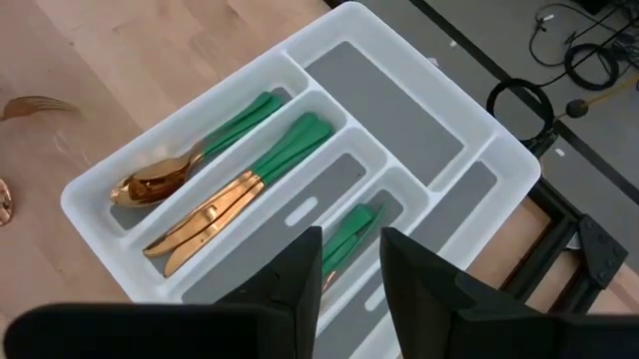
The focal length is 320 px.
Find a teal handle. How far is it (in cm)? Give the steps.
Position in the image: (234, 131)
Endpoints: (203, 153), (276, 96)
Apparent size = √((276 − 203)² + (153 − 96)²) = 93 px
Physical size ≈ 10.7 cm
Distance = focal length × physical size / apparent size = 320 × 10.7 / 93 = 36.8 cm
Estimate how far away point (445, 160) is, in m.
0.39
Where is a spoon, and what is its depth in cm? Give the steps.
Position in the image: (145, 188)
Endpoints: (117, 205), (282, 104)
Apparent size = √((282 − 117)² + (205 − 104)²) = 193 px
Physical size ≈ 19.8 cm
Distance = focal length × physical size / apparent size = 320 × 19.8 / 193 = 32.8 cm
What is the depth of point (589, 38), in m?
1.83
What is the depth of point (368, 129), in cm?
39.2
